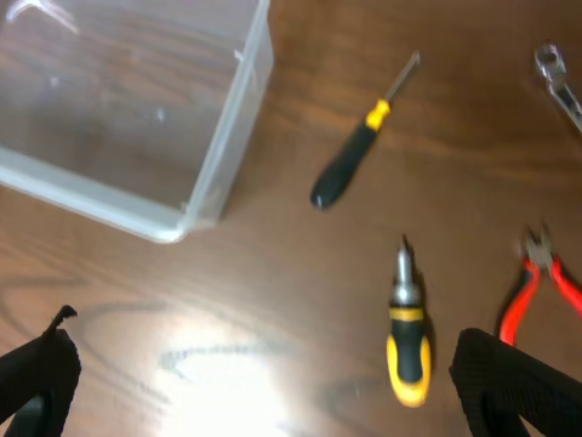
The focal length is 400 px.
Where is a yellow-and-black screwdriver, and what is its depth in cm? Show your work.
Position in the image: (334, 180)
Edges: (316, 207), (419, 52)
Span in the image = sqrt((419 - 316)^2 + (207 - 52)^2) = 186 px
Physical span ≈ 15.4 cm
Distance = focal length * physical span / span in the image = 400 * 15.4 / 186 = 33.1 cm
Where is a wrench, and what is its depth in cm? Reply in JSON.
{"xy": [549, 64], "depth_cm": 30.5}
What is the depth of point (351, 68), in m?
0.334
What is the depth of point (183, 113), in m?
0.359
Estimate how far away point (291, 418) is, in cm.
32.7
